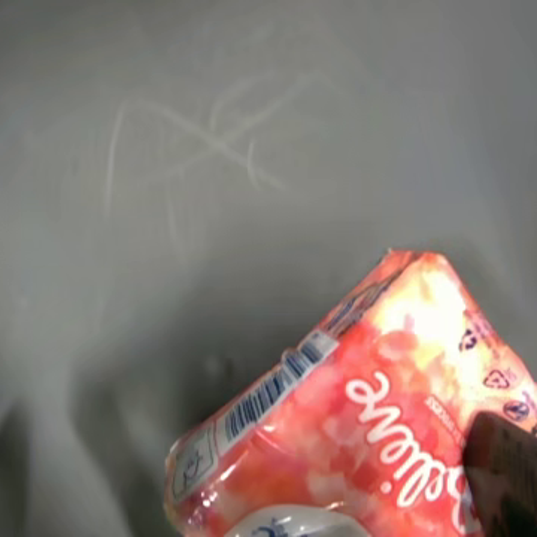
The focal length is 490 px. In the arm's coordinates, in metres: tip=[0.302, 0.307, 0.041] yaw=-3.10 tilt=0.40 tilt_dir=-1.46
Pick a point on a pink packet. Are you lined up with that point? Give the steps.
Pink packet: at (373, 403)
Where the gripper would land: (220, 440)
Error right in the picture ≈ 0.028 m
Error up in the picture ≈ 0.009 m
Picture right, in the arm's axes = (cos(yaw), sin(yaw)) = (cos(-3.10), sin(-3.10)) = (-0.999, -0.042)
Picture up, in the arm's axes = (-sin(yaw), cos(yaw)) = (0.042, -0.999)
Move = error right · picture right + error up · picture up = 0.028 · (-0.999, -0.042) + 0.009 · (0.042, -0.999) = (-0.028, -0.010) m
New position = tip + move = (0.302, 0.307) + (-0.028, -0.010) = (0.274, 0.297) m
Distance to move = √((-0.028)² + (-0.010)²) = 0.030 m
Lined up (within 0.02 m)? 0.030 ≥ 0.02, so no
